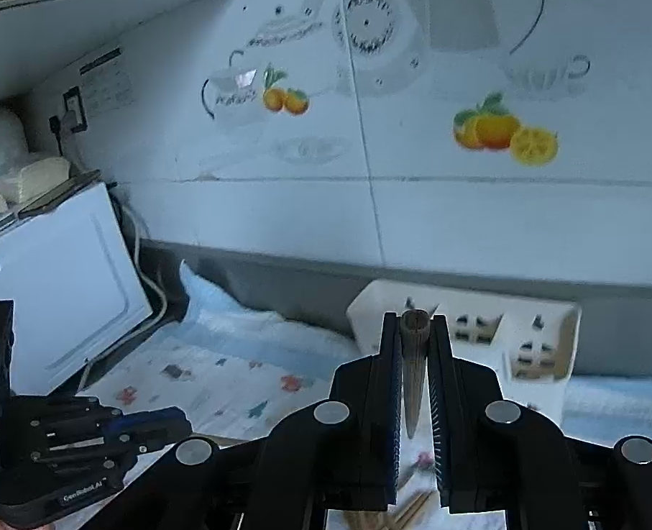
**Question:** Find the depth of the spot at <443, 343>. (Unit: centimetres)
**Answer:** Roughly 10.7cm from the viewpoint.

**Question:** Note to self: check how much farther the spot at <446, 226> is from the camera than the spot at <268, 454>. (Unit: centimetres)
**Answer:** That's about 37.1cm.

**Question:** Need depth of the spot at <182, 126> from the camera. (Unit: centimetres)
**Answer:** 59.0cm, roughly.

**Question:** What is the depth value of the spot at <228, 234>? (Unit: centimetres)
**Answer:** Close to 64.2cm.

